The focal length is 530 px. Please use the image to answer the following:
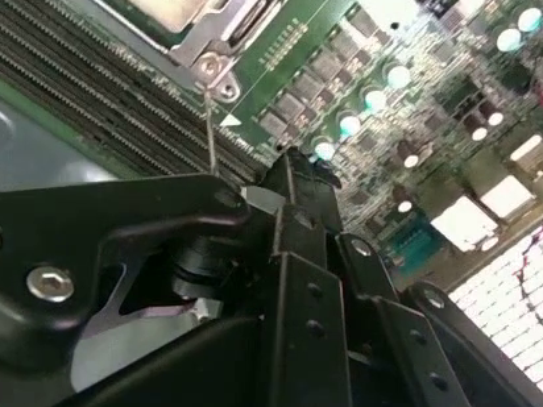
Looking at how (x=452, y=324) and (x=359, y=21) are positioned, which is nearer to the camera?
(x=452, y=324)

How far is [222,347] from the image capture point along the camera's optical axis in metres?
0.079

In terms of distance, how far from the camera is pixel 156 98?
211 millimetres

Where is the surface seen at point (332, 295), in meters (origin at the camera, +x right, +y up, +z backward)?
(0.011, -0.017, -0.094)

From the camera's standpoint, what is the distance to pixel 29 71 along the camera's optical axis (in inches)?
8.06

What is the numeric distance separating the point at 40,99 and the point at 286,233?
0.483 feet

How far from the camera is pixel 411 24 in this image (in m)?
0.196

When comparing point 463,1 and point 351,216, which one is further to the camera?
point 351,216

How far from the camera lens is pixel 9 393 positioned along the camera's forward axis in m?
0.064

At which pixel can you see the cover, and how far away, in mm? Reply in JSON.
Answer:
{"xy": [255, 4], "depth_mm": 188}

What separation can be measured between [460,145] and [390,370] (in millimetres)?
157

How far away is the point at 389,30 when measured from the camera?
0.197 meters

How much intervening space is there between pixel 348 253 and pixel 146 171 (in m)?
0.133

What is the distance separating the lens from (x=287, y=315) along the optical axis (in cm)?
8.2

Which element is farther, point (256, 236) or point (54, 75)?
point (54, 75)

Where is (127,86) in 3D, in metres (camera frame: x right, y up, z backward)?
(-0.057, 0.047, -0.208)

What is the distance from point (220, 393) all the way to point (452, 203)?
156 mm

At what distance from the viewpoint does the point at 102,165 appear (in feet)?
0.745
